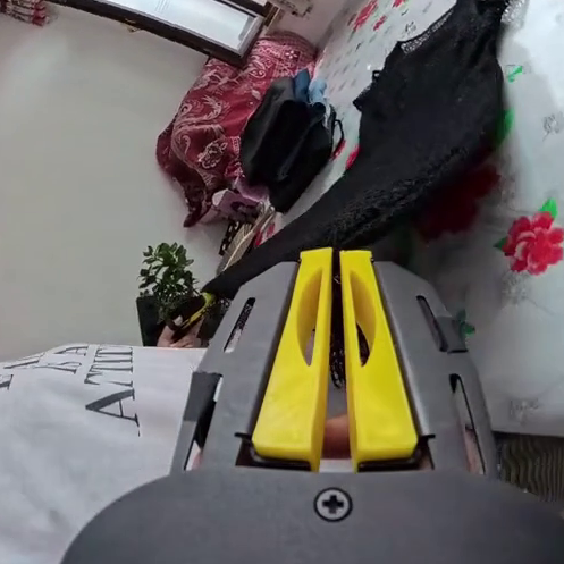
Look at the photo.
Operator: What distance separates the point at (301, 145) from the camera?
Robot: 3.3 feet
Operator: Give the pixel coordinates of the potted plant. Write 'NOT_FOUND' for anything that's not in the picture.
Robot: (167, 277)
